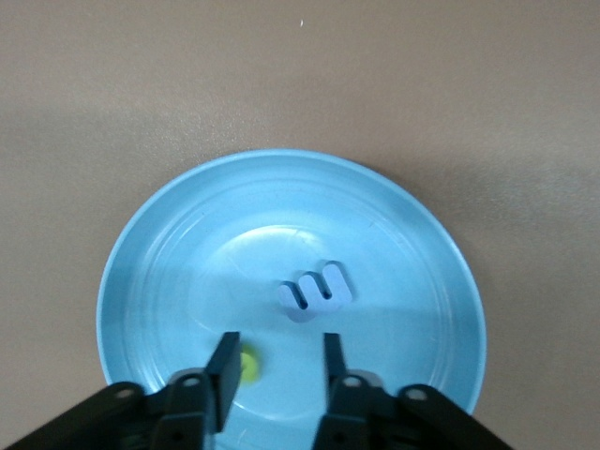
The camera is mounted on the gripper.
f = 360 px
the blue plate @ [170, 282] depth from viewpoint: 7.8 inches.
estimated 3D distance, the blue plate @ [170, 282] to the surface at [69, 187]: 3.2 inches.
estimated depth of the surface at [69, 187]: 8.1 inches.
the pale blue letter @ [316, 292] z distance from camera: 7.5 inches.
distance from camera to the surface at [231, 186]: 7.1 inches.
